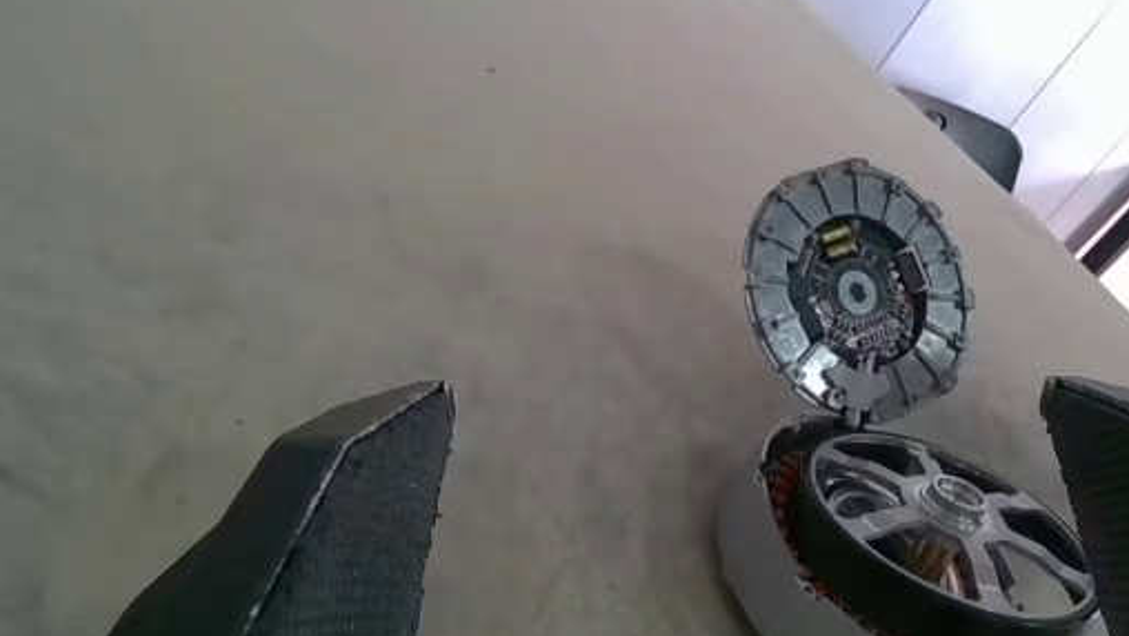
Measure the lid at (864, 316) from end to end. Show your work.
Actual size ≈ 8.0 cm
Opposite edges: (816, 169), (897, 414)
Apparent size = √((897 - 816)² + (414 - 169)²) = 258 px
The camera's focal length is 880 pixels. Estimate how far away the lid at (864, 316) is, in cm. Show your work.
Distance from the camera = focal length · actual size / apparent size = 880 · 8.0 / 258 = 27.3 cm
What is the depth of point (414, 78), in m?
0.336
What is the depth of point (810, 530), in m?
0.208
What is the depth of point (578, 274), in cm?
29.9
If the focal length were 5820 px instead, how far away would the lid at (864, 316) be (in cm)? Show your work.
Distance from the camera = focal length · actual size / apparent size = 5820 · 8.0 / 258 = 180.5 cm
